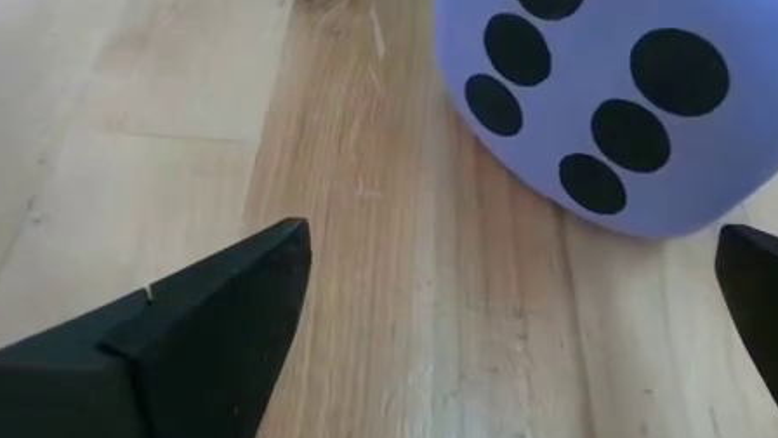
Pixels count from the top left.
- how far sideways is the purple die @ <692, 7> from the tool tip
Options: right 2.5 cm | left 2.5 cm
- right 2.5 cm
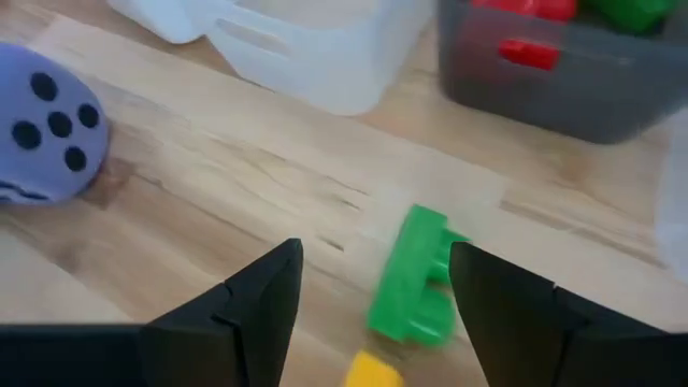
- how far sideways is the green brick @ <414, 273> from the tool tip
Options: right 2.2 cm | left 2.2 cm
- right 2.2 cm
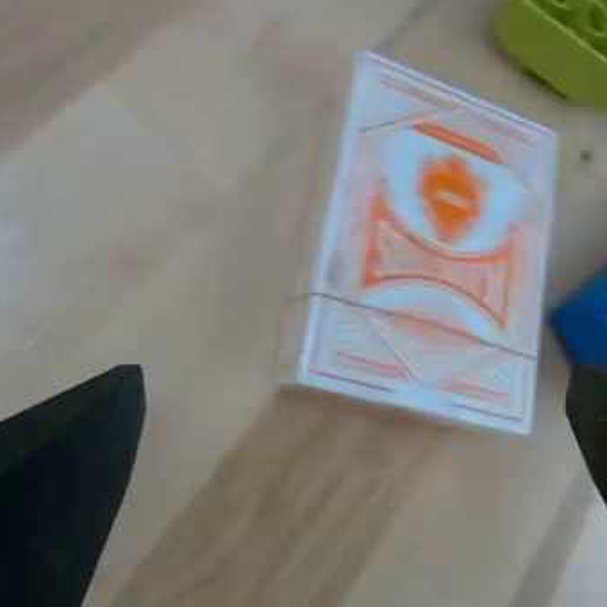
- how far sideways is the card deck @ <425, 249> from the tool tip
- Right 1.9 cm
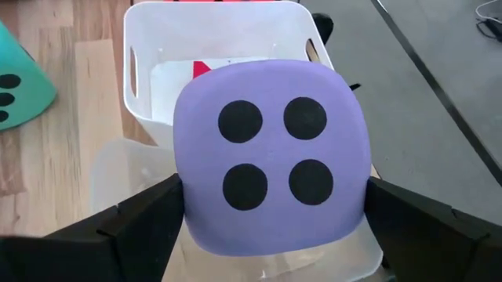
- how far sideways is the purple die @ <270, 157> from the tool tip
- Left 0.3 cm
